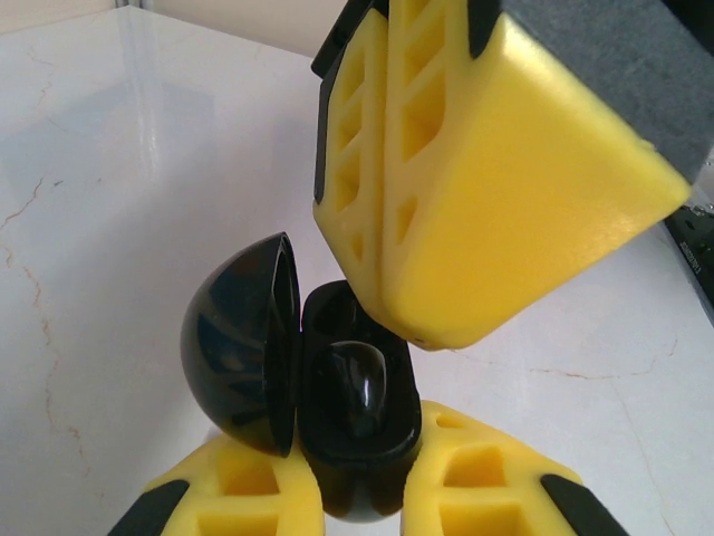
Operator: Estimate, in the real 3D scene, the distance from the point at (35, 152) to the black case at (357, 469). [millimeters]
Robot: 363
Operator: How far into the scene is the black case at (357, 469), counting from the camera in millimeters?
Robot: 70
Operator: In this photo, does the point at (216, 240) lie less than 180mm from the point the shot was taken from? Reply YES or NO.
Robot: NO.
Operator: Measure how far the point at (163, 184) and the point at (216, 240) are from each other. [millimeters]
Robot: 74
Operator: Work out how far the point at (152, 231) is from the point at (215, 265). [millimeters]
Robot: 51
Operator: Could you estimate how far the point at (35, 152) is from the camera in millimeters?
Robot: 319
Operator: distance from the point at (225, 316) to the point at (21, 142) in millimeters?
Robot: 355
